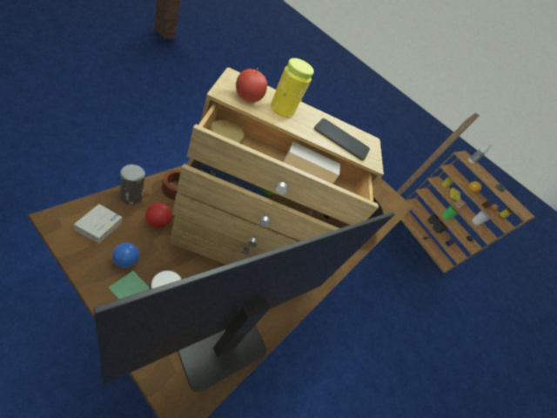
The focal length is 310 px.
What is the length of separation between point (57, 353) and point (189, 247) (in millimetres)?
802

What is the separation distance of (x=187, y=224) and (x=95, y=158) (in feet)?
4.498

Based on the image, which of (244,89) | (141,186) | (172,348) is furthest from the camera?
(141,186)

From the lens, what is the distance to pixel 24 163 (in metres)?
1.685

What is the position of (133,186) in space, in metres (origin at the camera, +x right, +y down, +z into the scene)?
(-0.437, -0.067, 0.933)

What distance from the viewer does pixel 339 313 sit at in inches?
72.42

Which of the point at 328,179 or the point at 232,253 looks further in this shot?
the point at 232,253

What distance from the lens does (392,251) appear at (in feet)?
7.765

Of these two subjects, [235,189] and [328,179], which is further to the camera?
[328,179]

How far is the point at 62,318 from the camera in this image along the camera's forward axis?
4.281ft

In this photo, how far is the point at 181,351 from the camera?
0.776 m

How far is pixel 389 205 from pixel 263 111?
1.020 metres

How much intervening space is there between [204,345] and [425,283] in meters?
1.955

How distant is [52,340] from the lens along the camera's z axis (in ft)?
4.084

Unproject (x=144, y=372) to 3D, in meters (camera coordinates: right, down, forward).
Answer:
(-0.314, 0.384, 0.729)

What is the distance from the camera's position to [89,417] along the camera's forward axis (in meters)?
1.143

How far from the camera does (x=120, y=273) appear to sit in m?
0.850
